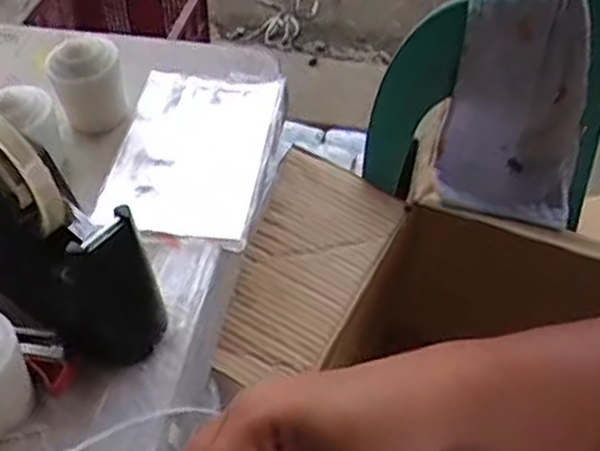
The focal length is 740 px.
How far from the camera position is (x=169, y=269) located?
49.9 centimetres

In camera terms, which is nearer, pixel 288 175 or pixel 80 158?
pixel 80 158

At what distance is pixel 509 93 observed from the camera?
2.592 feet

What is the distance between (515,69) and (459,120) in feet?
0.314

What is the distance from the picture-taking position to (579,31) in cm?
68.8

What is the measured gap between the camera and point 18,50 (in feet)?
2.292

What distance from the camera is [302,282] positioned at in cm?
63.4

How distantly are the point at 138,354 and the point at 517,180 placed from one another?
463mm

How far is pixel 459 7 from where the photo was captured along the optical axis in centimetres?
65.8

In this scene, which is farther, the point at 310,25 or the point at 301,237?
the point at 310,25

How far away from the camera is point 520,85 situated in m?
0.772

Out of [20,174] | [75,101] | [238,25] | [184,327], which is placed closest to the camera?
[20,174]

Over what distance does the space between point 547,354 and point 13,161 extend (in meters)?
0.298

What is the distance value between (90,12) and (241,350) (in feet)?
4.593

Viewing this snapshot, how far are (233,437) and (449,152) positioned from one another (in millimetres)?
513

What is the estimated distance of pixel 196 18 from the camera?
170.8 centimetres

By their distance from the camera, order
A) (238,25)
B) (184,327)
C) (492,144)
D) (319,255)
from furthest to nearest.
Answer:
(238,25), (492,144), (319,255), (184,327)

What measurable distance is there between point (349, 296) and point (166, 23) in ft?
4.293

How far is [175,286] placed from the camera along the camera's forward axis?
0.491 m

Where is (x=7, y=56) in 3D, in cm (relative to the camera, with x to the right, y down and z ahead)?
(-27.8, -16.1, 69.4)

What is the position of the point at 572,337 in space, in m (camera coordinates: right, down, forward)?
(0.136, 0.056, 0.373)

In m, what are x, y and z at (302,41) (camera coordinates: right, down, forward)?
(0.006, -0.529, 2.143)

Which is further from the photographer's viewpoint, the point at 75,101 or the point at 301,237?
the point at 301,237
